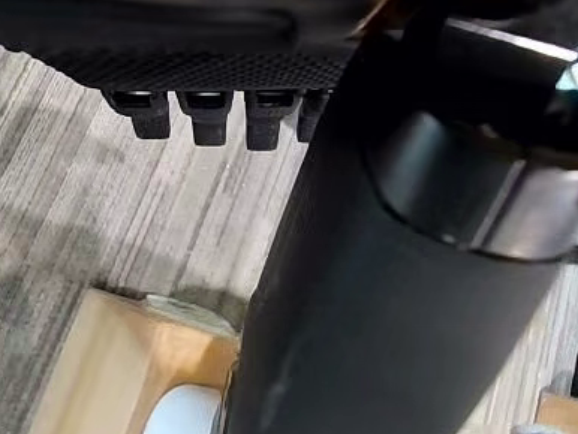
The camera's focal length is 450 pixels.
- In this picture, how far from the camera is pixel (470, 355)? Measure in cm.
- about 7.7 cm
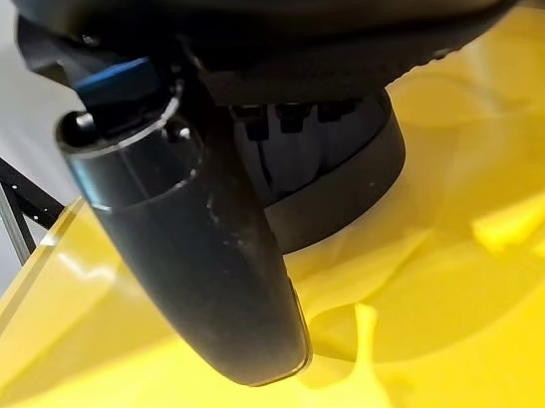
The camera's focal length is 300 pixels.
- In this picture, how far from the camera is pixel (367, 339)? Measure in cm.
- about 13.4 cm
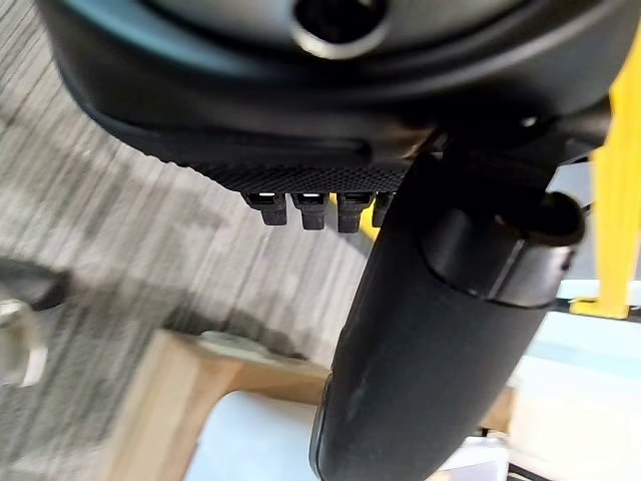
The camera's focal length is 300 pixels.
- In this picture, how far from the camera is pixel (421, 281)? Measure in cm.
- about 6.5 cm
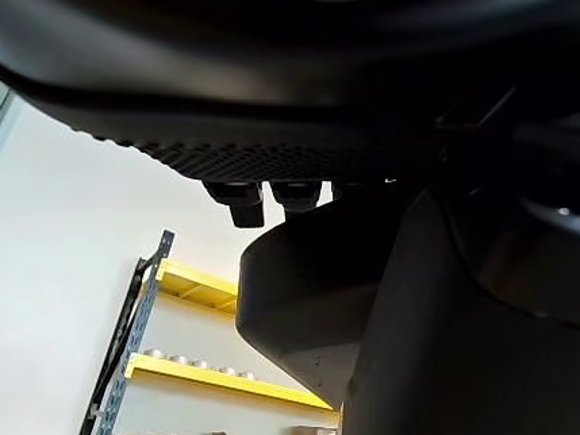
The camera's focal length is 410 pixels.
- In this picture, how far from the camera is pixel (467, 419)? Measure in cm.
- about 6.8 cm
